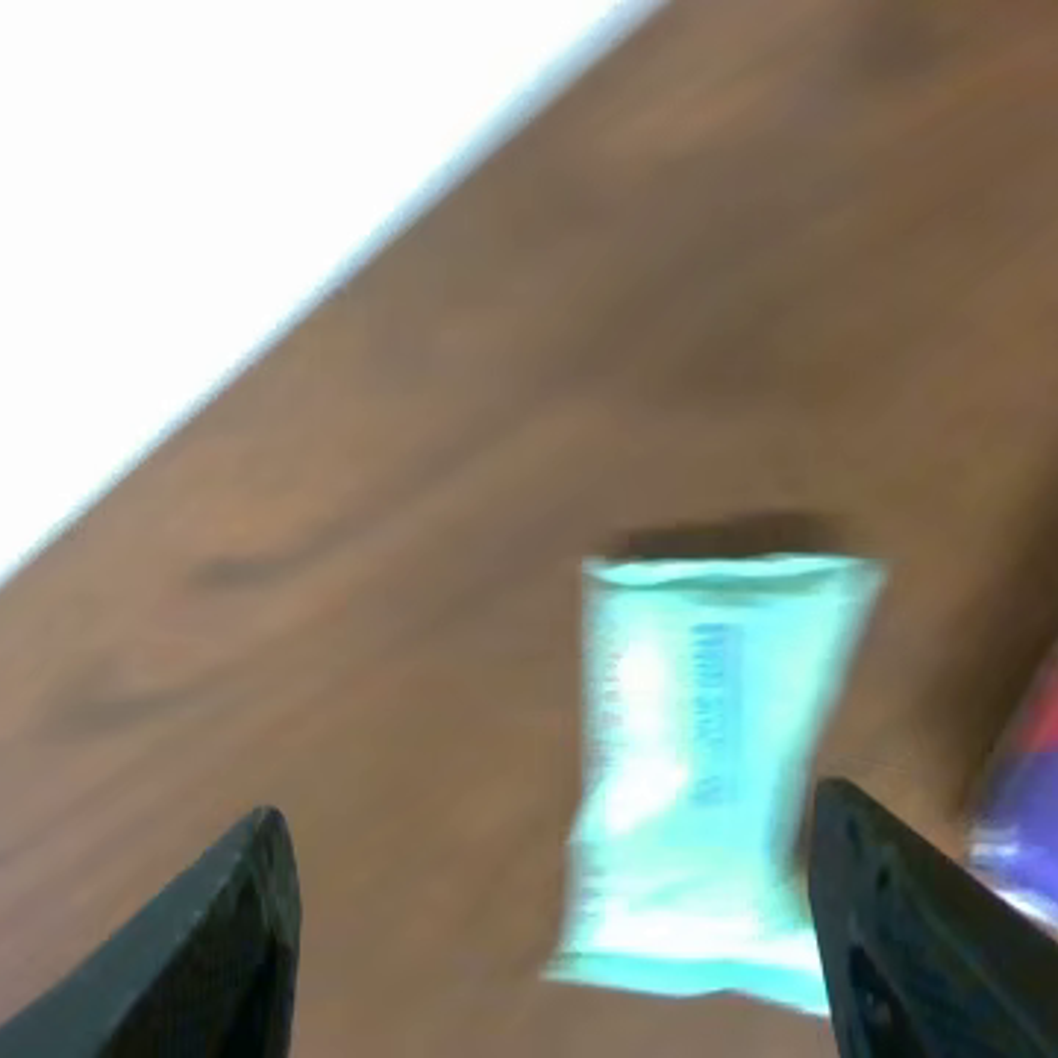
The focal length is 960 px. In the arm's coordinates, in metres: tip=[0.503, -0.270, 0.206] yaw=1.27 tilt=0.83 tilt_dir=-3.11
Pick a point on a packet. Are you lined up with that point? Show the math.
Packet: pixel (721, 633)
Where the gripper would land, going straight down: (763, 868)
Offset right in the picture ~ -0.007 m
Offset up in the picture ~ 0.069 m
Picture right, in the arm's axes = (cos(yaw), sin(yaw)) = (cos(1.27), sin(1.27)) = (0.296, 0.955)
Picture up, in the arm's axes = (-sin(yaw), cos(yaw)) = (-0.955, 0.296)
Move = offset right * picture right + offset up * picture up = -0.007 * (0.296, 0.955) + 0.069 * (-0.955, 0.296) = (-0.068, 0.014) m
New position = tip + move = (0.503, -0.270) + (-0.068, 0.014) = (0.435, -0.256) m
Length of the move = sqrt((-0.068)**2 + 0.014**2) = 0.069 m
Lined up (within 0.02 m)? 0.069 >= 0.02, so no
